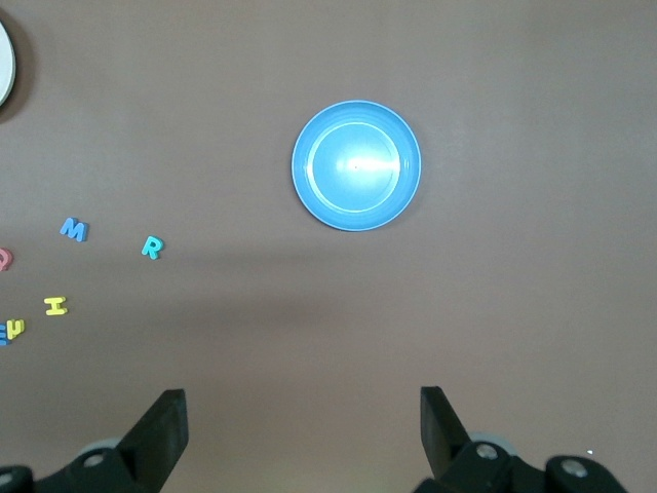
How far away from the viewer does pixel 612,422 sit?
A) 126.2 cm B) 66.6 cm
B
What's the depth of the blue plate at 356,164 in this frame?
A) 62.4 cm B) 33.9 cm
A
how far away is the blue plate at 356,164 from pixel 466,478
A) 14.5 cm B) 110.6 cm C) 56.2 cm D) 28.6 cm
C
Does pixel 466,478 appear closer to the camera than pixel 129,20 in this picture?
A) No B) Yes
B
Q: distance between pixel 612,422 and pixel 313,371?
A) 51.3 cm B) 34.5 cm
A
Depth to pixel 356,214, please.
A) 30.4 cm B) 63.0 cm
B
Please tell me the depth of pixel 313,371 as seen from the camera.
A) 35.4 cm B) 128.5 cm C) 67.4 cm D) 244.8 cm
C
